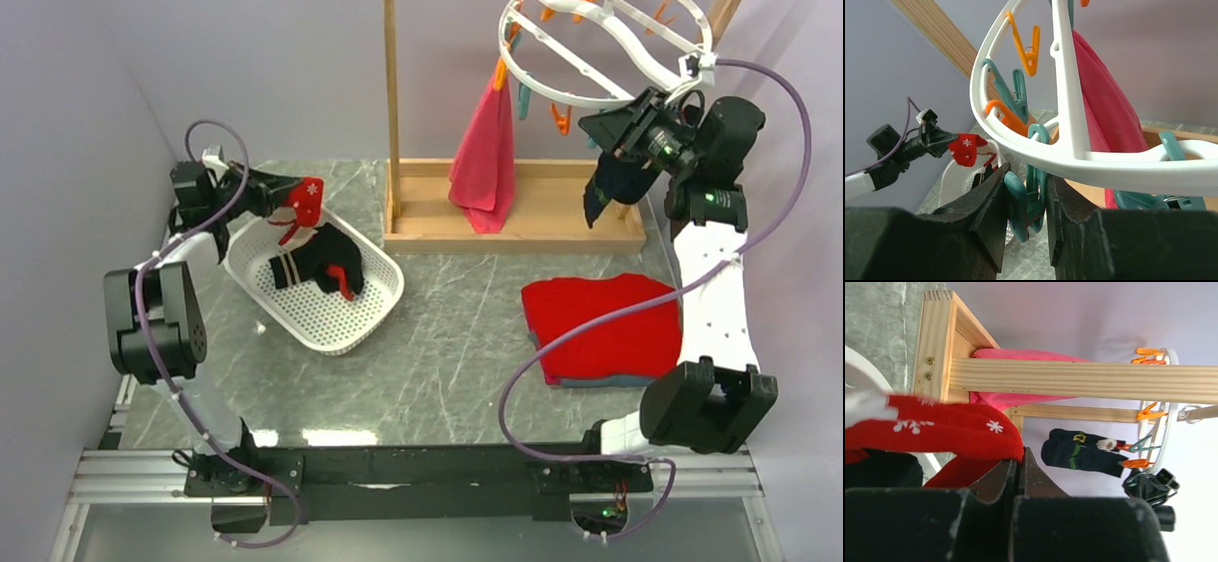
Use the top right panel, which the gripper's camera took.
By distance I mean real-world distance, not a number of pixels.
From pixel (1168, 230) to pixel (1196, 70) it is 0.481 m.
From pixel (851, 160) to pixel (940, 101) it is 0.371 m.
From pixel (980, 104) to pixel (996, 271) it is 0.104 m.
